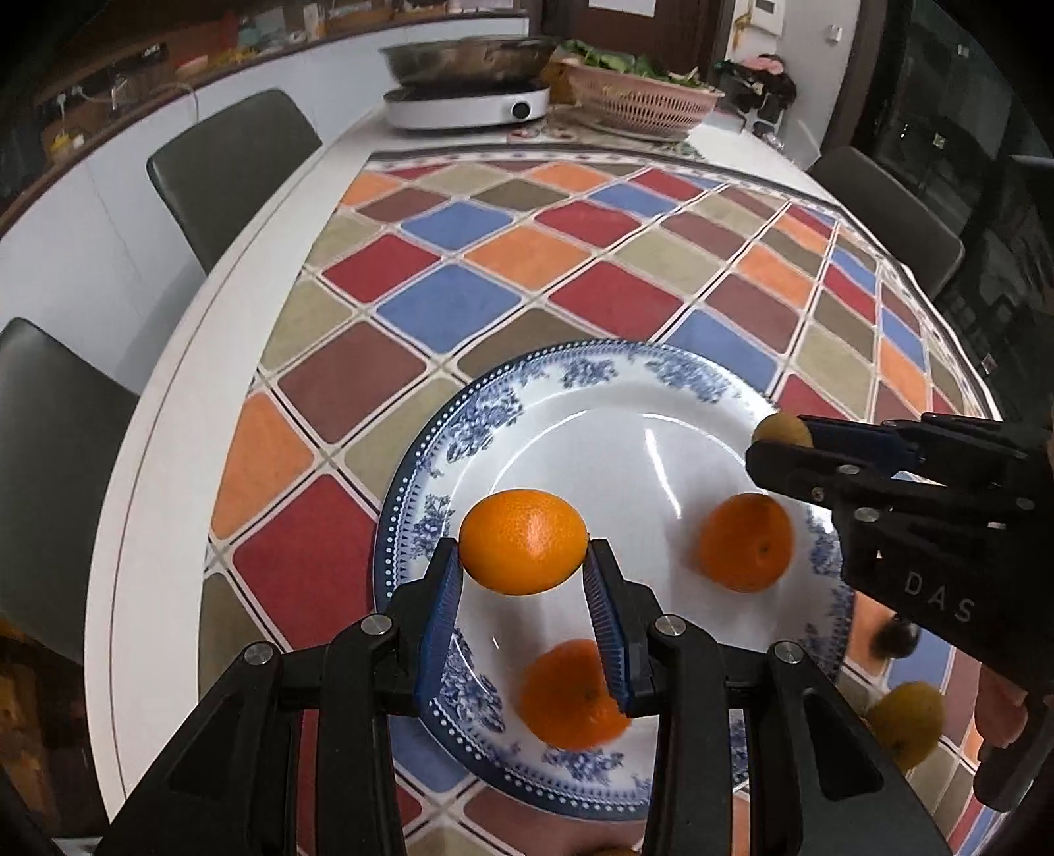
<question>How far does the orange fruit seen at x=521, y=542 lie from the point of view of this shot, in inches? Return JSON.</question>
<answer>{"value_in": 4.2}</answer>
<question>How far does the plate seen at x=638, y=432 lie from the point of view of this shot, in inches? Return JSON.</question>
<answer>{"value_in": 7.3}</answer>
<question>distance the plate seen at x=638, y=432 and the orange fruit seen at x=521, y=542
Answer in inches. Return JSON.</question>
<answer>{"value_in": 4.0}</answer>
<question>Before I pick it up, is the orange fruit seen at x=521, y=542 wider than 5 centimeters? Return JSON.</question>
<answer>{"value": false}</answer>
